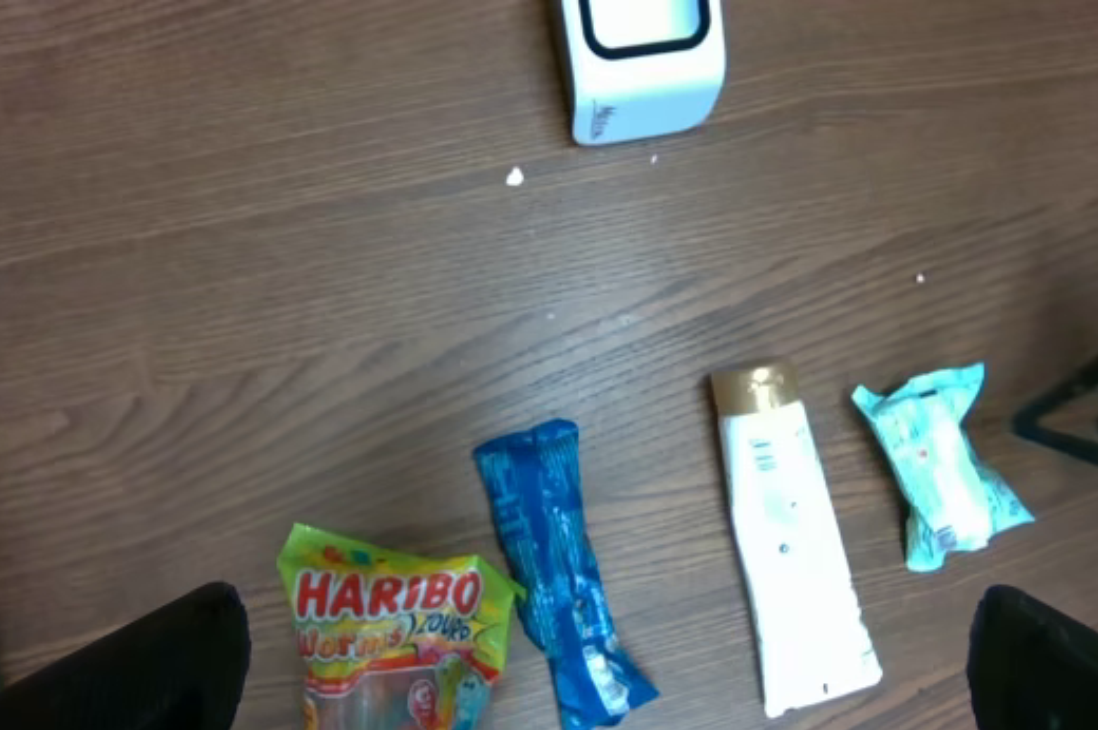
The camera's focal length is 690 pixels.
Operator: Between saying the white tube is on the photo's right and saying it is on the photo's left, which is the mistake, the first or the second?
Robot: the second
Operator: If the image were mistakenly rotated a full 360 degrees, which side of centre would the white tube land on, right or left?
Robot: right
